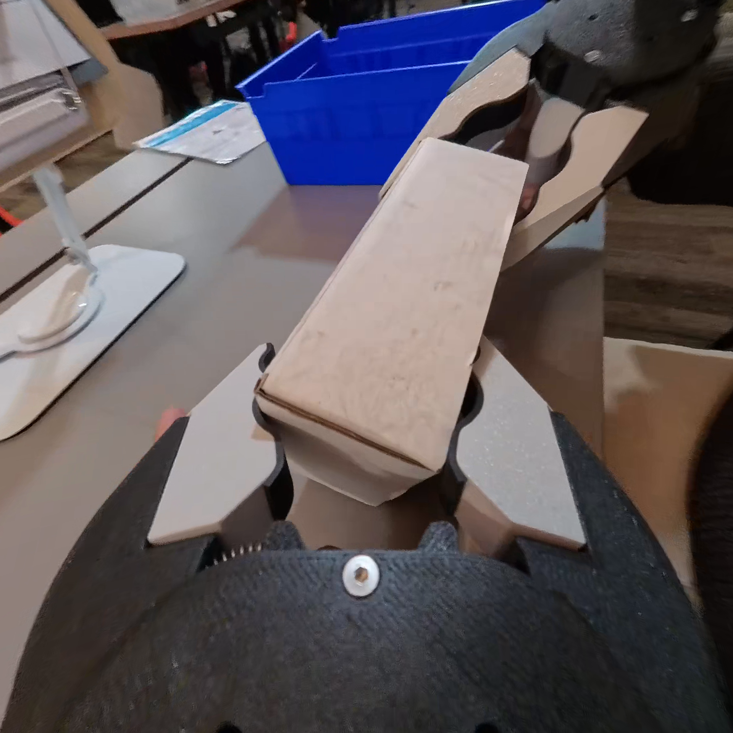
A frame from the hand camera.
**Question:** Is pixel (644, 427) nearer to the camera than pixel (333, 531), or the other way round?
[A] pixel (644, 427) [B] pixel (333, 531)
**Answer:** B

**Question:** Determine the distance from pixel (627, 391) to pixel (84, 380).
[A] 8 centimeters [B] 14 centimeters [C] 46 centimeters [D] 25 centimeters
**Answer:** C

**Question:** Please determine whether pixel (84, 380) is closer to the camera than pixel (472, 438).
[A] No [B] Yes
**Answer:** A

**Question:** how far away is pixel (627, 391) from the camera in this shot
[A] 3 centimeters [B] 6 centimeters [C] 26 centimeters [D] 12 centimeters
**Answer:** C

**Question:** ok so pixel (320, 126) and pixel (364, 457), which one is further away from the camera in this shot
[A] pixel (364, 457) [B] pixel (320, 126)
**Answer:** B

